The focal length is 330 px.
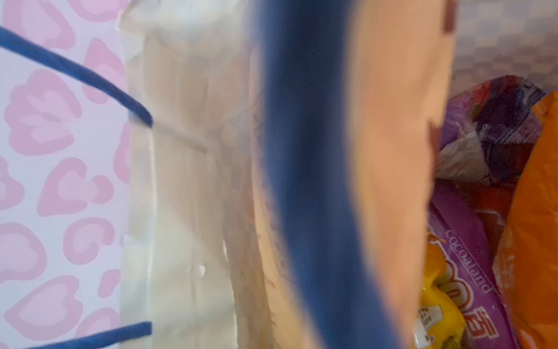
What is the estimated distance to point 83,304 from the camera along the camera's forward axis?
47.6 cm

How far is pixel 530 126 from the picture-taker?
0.593ft

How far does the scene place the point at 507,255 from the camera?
0.15 metres

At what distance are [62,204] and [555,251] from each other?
49.4cm

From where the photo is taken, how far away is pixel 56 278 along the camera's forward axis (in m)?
0.45

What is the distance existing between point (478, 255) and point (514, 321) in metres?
0.06

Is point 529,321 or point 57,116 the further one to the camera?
point 57,116

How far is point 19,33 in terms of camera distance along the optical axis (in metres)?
0.41

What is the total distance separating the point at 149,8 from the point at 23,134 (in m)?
0.33

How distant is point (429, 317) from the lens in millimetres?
179

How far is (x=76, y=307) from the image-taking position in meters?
0.47

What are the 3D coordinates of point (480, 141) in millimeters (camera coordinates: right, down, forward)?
(136, -21, 204)

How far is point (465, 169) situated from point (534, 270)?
0.336 feet

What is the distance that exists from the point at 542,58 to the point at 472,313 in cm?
14.6

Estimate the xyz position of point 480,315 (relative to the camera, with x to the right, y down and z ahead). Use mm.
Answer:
(123, 81, 179)

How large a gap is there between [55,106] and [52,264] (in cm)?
17.3

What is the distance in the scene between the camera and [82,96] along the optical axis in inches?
17.91

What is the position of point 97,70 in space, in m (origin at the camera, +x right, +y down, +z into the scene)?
(-0.215, -0.116, 0.466)

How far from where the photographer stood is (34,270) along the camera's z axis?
434 mm
